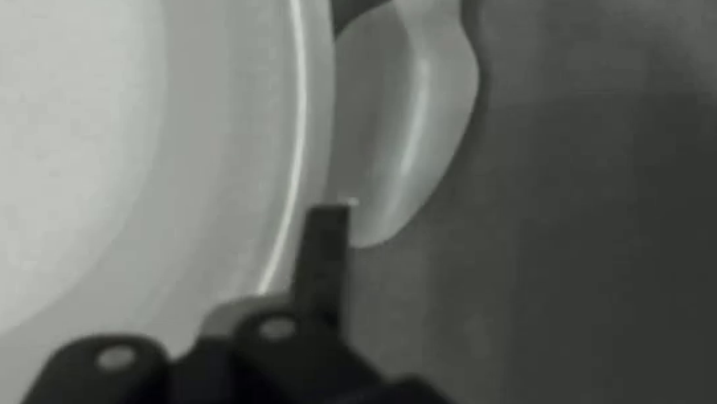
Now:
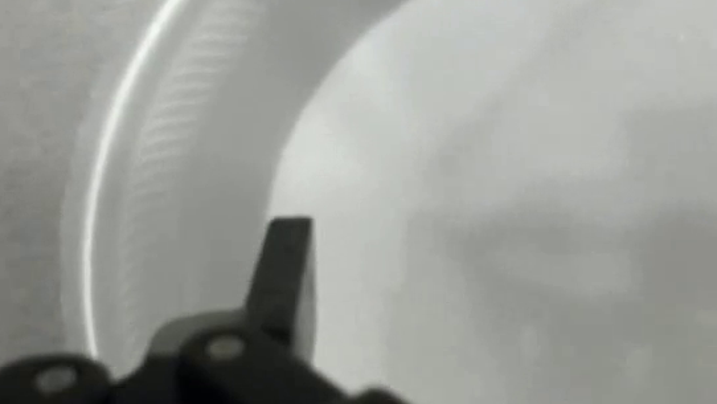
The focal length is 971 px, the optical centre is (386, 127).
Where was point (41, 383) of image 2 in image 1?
on the gripper
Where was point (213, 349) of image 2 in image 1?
on the gripper
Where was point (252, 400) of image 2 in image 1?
on the gripper
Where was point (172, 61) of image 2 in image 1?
out of view
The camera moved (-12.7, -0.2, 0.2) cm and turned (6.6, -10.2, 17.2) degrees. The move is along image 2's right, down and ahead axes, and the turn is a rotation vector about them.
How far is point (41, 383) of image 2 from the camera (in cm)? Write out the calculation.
Match in image 1: it moves with the camera, so can't triangulate
Depth by eye ≈ 10.6 cm
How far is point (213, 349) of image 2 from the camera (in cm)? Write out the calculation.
Match in image 1: it moves with the camera, so can't triangulate
Depth by eye ≈ 11.5 cm
